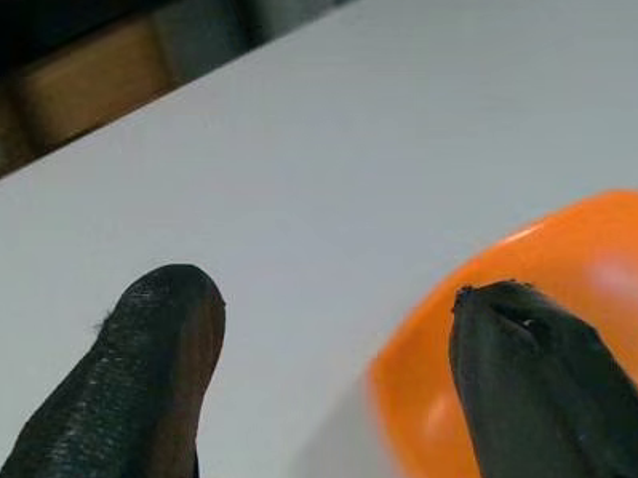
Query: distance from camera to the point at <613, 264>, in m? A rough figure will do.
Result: 0.28 metres
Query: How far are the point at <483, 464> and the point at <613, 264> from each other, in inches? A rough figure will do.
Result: 8 inches
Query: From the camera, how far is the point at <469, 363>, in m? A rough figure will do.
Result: 0.10 metres
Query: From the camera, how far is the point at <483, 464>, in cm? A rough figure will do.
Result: 10 centimetres
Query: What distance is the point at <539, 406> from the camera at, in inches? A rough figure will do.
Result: 3 inches
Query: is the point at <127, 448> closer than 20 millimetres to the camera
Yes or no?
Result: No
